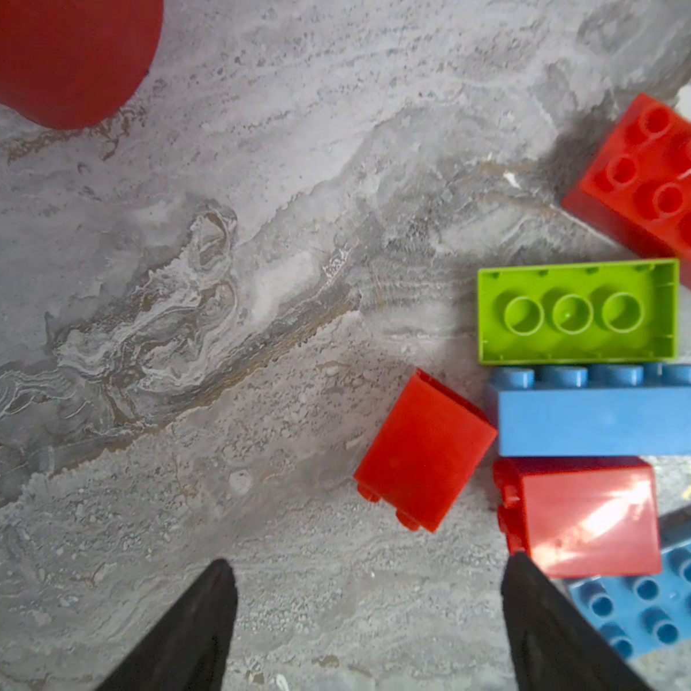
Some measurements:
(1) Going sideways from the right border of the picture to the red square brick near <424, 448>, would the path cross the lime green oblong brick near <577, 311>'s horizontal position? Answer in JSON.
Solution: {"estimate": "yes"}
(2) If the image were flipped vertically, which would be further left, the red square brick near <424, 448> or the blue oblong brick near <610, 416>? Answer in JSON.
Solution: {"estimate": "the red square brick"}
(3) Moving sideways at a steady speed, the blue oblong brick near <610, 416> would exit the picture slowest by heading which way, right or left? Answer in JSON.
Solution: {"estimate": "left"}
